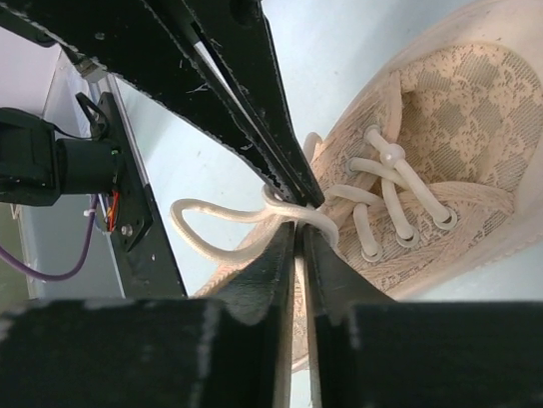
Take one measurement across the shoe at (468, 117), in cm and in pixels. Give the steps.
Actual span ≈ 9.1 cm
Edge pixels: (426, 32), (531, 243)
Span in the image = √((531 − 426)² + (243 − 32)²) = 236 px
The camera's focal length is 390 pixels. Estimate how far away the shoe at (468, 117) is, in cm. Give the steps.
Depth = focal length × actual span ÷ span in the image = 390 × 9.1 ÷ 236 = 15.0 cm
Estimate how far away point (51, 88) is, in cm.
67.8
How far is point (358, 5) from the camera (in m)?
0.231
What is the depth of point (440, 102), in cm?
16.0
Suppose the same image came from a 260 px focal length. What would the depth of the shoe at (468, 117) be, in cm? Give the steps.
Depth = focal length × actual span ÷ span in the image = 260 × 9.1 ÷ 236 = 10.0 cm
